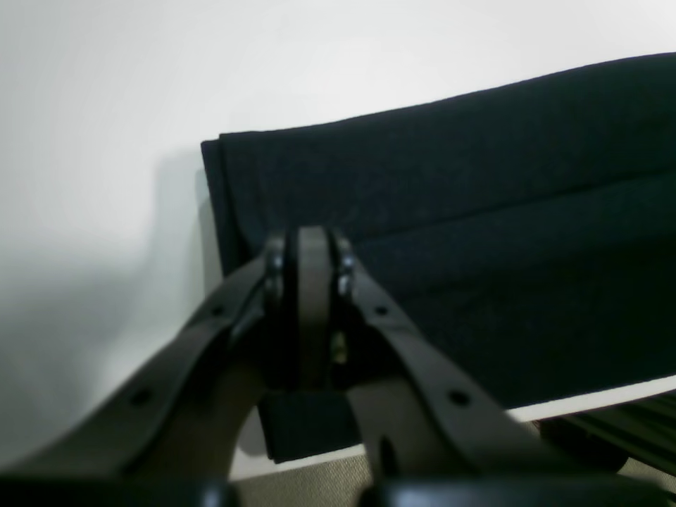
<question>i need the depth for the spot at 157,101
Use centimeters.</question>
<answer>approx. 19.2 centimeters</answer>
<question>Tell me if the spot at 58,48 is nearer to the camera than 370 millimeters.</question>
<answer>yes</answer>
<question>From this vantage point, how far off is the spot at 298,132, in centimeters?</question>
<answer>approx. 19.5 centimeters</answer>
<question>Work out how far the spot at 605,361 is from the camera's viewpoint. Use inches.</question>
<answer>approx. 7.7 inches</answer>
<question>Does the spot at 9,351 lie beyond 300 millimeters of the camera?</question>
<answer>no</answer>
